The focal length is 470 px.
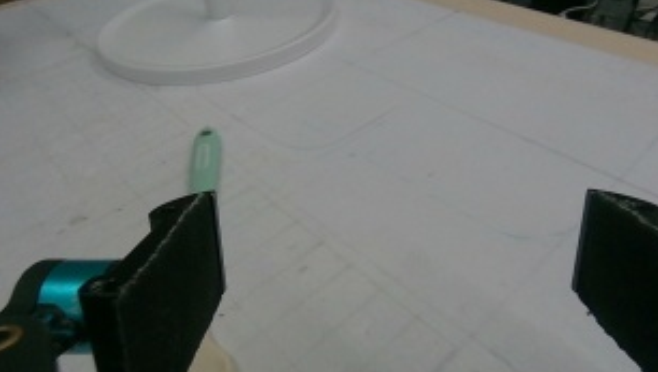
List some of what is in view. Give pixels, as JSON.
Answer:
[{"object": "brush", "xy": [201, 183]}]

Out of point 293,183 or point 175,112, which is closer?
point 293,183

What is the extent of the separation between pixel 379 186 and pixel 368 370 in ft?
0.339

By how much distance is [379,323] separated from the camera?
0.182m

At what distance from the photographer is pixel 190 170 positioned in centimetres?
26.8

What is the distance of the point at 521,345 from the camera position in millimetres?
168

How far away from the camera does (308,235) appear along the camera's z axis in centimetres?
22.2

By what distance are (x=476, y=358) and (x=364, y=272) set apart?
58mm

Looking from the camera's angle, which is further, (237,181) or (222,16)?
(222,16)

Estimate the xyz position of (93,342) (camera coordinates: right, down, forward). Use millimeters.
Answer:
(-32, 21, 64)

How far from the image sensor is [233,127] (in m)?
0.301

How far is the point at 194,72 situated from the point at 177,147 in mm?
82

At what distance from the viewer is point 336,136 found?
0.927ft

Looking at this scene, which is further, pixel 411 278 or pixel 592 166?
pixel 592 166

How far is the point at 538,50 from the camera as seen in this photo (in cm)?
34.2

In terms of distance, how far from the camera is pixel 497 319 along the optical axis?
178 millimetres

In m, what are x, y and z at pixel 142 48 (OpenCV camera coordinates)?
(-0.149, -0.110, 0.384)

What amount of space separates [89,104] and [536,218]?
307 millimetres
